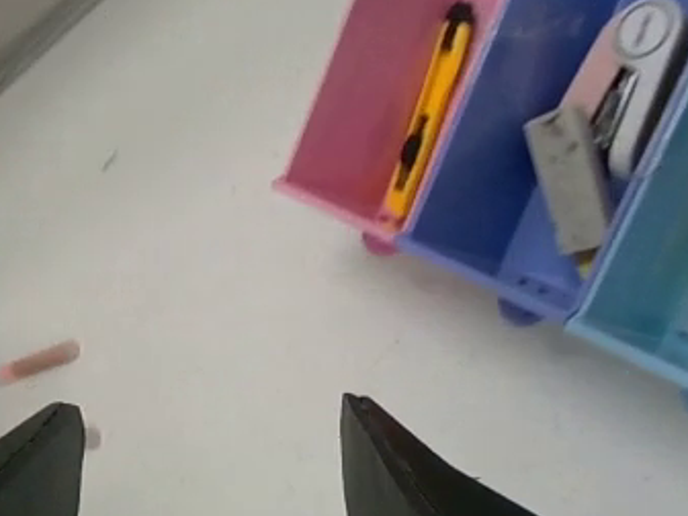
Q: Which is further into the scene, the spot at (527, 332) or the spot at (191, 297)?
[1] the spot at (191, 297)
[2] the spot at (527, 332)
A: [1] the spot at (191, 297)
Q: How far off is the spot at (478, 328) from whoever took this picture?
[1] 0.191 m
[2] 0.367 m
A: [2] 0.367 m
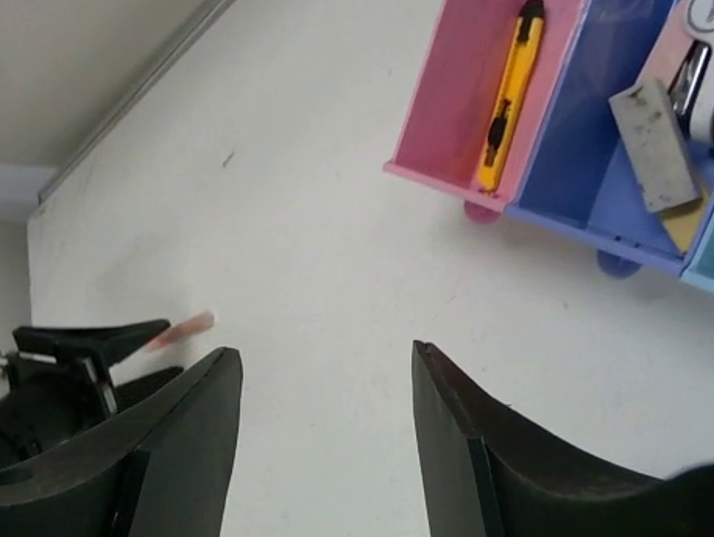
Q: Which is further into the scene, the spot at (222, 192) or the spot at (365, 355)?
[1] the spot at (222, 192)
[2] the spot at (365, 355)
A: [1] the spot at (222, 192)
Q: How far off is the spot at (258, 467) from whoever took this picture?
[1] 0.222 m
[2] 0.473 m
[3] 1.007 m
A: [2] 0.473 m
